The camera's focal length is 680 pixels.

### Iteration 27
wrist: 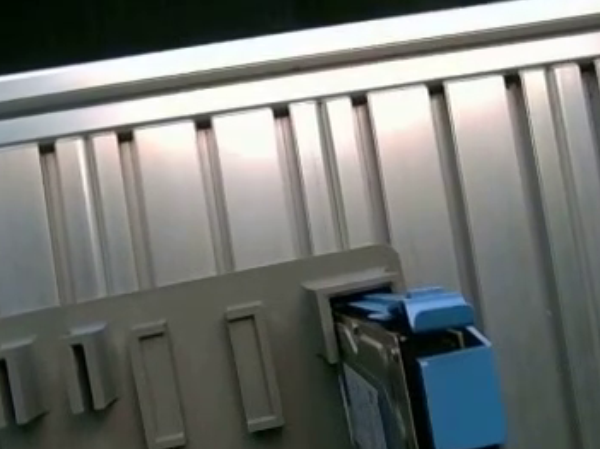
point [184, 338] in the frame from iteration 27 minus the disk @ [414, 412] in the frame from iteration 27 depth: 5.5 in
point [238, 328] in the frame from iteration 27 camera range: 12.5 in

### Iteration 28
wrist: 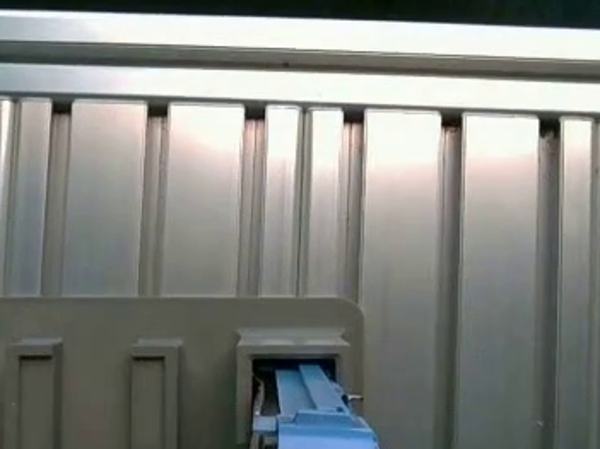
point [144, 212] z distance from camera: 10.7 in
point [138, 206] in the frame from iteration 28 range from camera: 10.7 in
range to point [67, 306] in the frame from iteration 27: 12.7 in
